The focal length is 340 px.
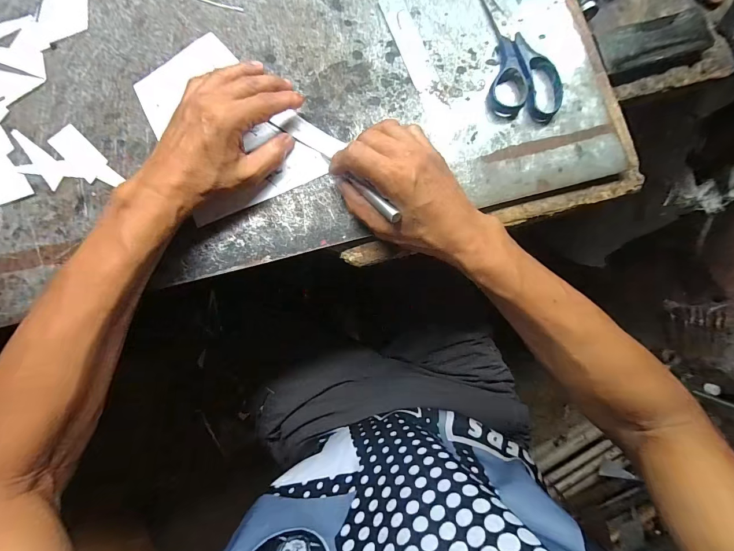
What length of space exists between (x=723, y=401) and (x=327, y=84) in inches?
68.30

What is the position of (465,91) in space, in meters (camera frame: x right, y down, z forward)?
(0.102, -0.187, 0.352)

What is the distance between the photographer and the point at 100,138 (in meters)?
0.324

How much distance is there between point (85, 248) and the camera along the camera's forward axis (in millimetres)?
251

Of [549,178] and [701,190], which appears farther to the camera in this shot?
[701,190]

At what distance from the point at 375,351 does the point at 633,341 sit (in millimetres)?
336

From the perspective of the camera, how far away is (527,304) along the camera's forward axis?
279mm

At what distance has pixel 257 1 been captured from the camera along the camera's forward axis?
0.351m

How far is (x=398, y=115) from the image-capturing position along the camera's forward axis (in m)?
0.346

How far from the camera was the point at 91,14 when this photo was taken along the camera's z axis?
0.338m

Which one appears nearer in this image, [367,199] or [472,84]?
[367,199]

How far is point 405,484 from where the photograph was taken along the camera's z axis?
0.923 ft

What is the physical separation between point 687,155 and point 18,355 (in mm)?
950

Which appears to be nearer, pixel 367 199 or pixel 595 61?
pixel 367 199

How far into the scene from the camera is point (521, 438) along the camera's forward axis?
0.485m

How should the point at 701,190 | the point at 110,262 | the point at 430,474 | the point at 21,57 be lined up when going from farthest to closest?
the point at 701,190, the point at 21,57, the point at 430,474, the point at 110,262

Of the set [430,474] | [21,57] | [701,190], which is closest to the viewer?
[430,474]

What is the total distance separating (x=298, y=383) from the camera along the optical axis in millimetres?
529

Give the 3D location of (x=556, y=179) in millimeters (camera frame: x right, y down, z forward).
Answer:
(188, -95, 337)

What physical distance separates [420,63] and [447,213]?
185 mm

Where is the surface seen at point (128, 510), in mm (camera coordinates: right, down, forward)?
(-353, 349, 510)

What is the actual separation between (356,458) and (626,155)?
16.16 inches

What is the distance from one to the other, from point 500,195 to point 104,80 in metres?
0.392
